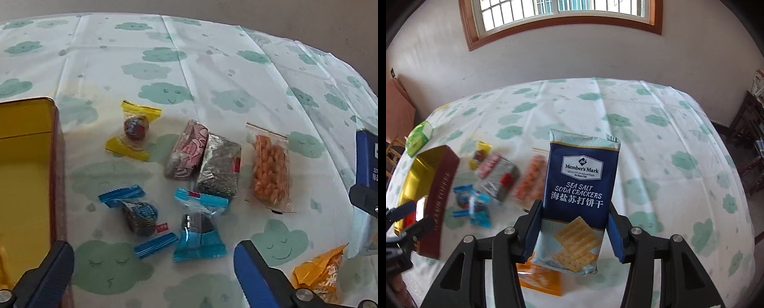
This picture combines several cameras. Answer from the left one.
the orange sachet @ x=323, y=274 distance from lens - 17.4 cm
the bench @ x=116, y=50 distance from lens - 35.8 cm
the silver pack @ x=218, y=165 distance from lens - 22.2 cm
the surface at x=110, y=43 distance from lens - 36.9 cm
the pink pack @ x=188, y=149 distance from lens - 21.9 cm
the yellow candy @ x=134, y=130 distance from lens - 23.4 cm
